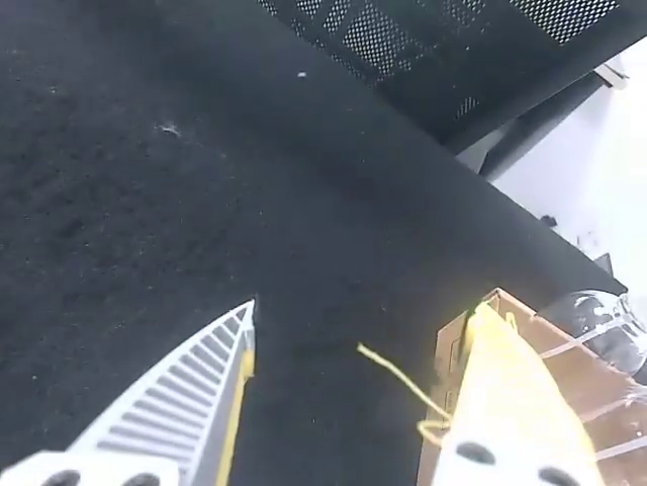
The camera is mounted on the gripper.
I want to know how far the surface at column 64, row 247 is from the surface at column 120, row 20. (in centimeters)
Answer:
18.4
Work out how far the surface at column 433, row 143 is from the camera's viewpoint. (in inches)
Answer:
16.4
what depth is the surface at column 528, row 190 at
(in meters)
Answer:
1.729
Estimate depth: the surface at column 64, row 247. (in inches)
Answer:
8.0
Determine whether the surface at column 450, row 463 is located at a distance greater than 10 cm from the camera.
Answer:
Nope
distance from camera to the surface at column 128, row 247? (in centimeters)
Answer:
21.6
